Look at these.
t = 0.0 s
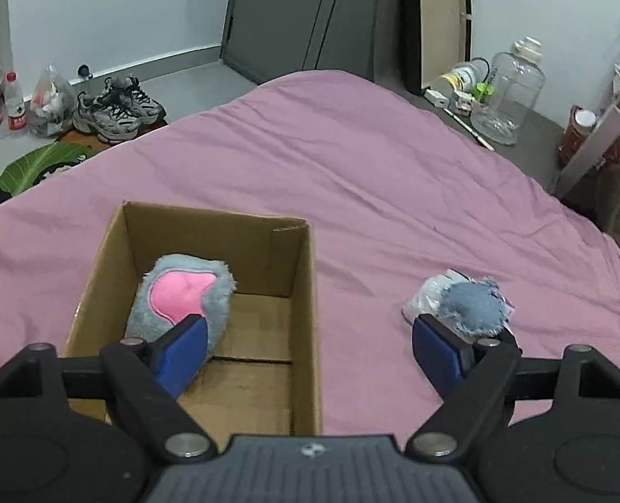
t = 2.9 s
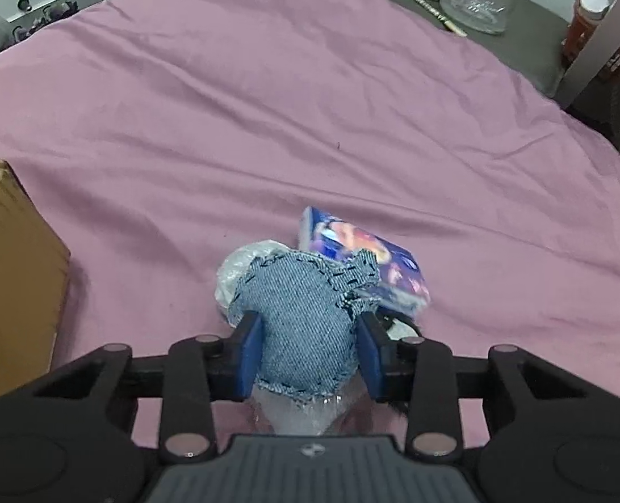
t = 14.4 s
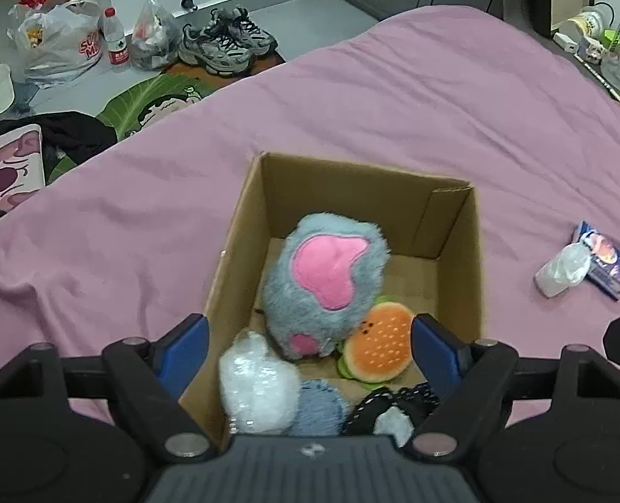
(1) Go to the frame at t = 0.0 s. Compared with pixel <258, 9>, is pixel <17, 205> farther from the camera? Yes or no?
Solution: no
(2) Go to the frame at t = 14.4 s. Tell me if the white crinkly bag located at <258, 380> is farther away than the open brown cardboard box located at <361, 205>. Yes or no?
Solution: no
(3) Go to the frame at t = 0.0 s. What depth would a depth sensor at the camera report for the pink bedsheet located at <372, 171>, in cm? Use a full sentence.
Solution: The z-distance from the camera to the pink bedsheet located at <372, 171> is 52 cm.
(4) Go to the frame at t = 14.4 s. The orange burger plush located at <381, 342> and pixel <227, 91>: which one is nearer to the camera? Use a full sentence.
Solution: Between the orange burger plush located at <381, 342> and pixel <227, 91>, the one that comes first in depth is the orange burger plush located at <381, 342>.
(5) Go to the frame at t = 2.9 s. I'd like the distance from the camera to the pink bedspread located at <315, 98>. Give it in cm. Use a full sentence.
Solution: Seen from the camera, the pink bedspread located at <315, 98> lies at a depth of 32 cm.
